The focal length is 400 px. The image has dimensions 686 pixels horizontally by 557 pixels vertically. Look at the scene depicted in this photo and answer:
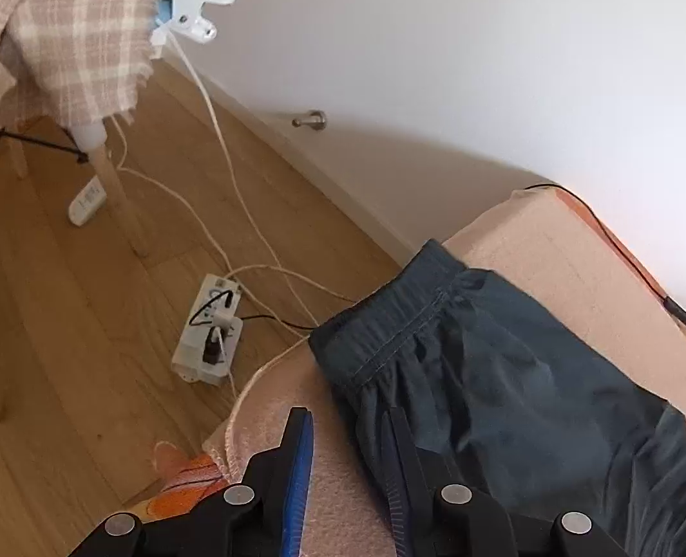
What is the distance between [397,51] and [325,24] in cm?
17.4

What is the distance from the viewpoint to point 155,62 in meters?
1.01

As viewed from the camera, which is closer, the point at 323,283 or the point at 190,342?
the point at 190,342

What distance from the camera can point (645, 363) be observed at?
0.29 metres

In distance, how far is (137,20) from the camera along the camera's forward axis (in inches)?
8.91

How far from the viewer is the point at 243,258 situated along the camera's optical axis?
25.40 inches

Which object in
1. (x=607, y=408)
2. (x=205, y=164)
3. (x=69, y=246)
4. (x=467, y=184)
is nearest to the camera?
(x=607, y=408)

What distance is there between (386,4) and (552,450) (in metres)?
0.71

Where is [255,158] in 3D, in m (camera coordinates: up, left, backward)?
(0.267, 0.191, -0.834)

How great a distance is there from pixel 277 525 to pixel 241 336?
1.654 feet

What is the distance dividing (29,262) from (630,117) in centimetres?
92.4

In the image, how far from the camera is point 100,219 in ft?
1.92

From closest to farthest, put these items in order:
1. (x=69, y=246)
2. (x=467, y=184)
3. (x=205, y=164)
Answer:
(x=69, y=246), (x=467, y=184), (x=205, y=164)

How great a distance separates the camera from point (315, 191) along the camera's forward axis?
83.5cm

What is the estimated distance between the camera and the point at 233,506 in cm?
6.8

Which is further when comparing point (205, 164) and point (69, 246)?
point (205, 164)

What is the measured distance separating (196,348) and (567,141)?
1.953 ft

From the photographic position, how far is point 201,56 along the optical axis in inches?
36.44

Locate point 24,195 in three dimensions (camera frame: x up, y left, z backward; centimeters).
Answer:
(17.2, 58.7, -55.3)

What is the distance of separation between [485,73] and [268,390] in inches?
23.29

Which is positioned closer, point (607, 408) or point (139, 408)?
point (607, 408)

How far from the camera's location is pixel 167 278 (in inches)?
22.23

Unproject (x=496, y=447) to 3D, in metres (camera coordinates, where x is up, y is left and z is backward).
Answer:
(-0.077, -0.071, -0.162)
